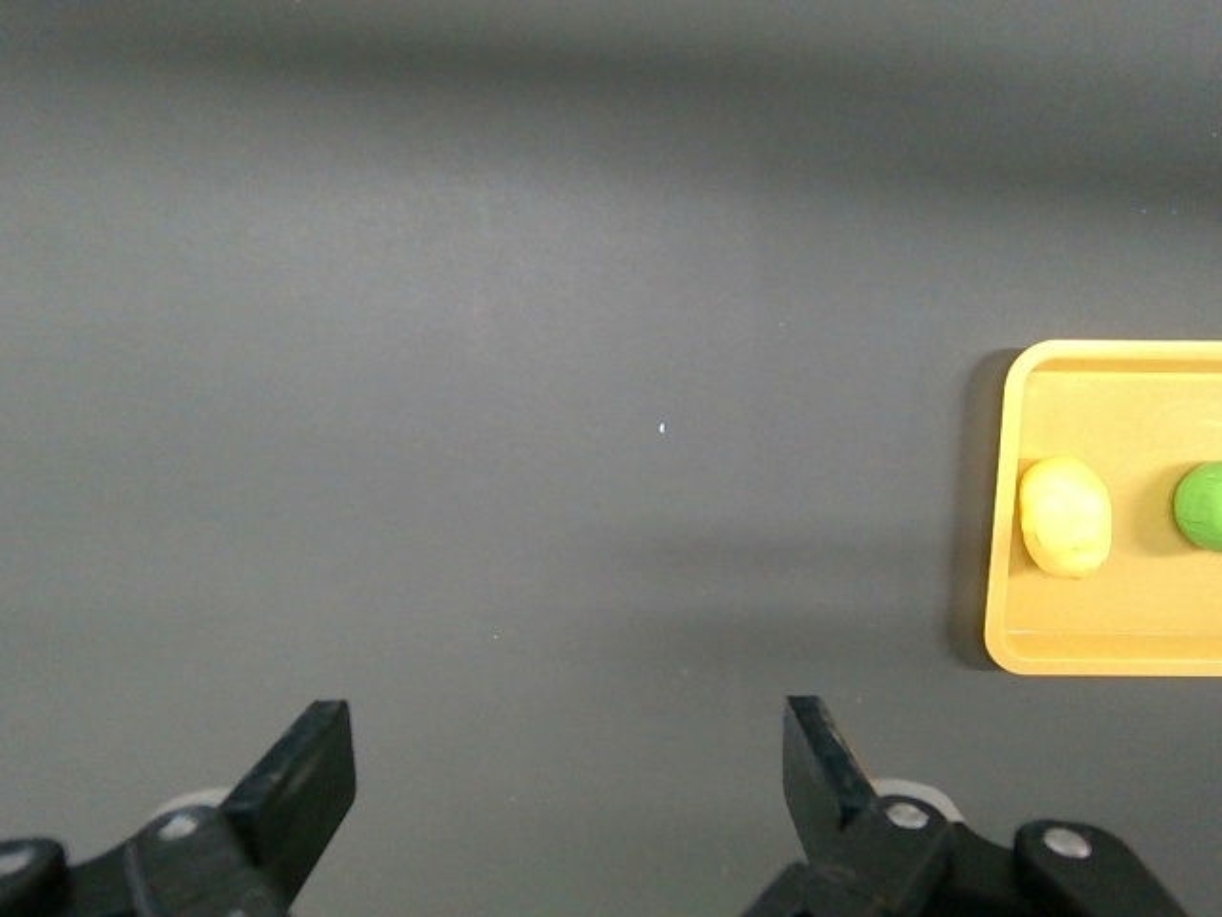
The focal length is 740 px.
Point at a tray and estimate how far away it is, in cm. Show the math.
Pixel: (1127, 405)
Edge pixels: (1103, 342), (1103, 673)
Size in pixels = 673 − 342 = 331 px
Real size ≈ 26.3 cm
Distance from the camera = focal length × real size / size in pixels = 740 × 26.3 / 331 = 58.8 cm
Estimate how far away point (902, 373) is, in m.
0.580
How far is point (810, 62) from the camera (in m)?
0.547
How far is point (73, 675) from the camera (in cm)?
62.1
